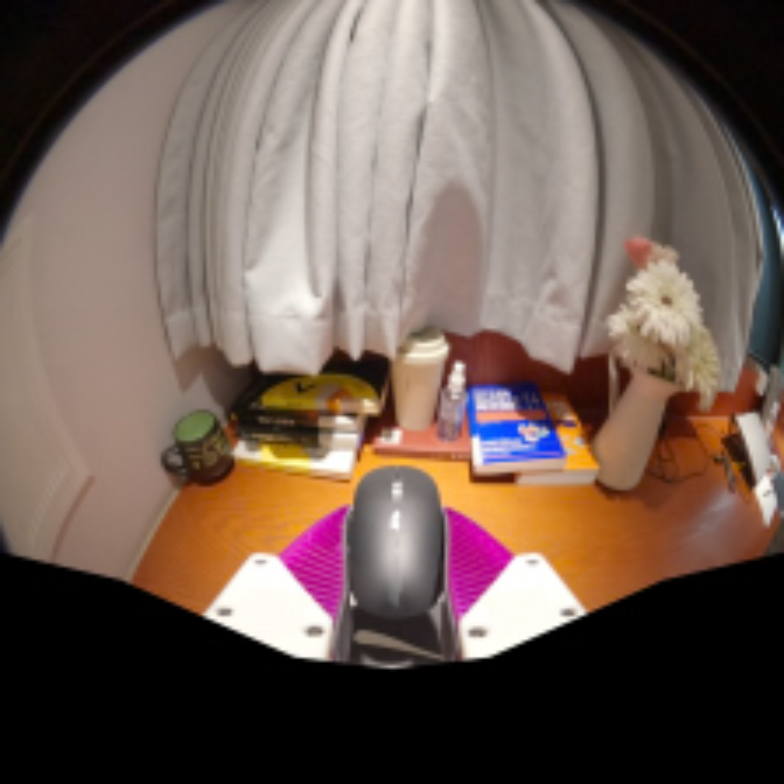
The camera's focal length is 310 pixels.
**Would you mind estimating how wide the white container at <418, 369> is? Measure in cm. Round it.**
7 cm

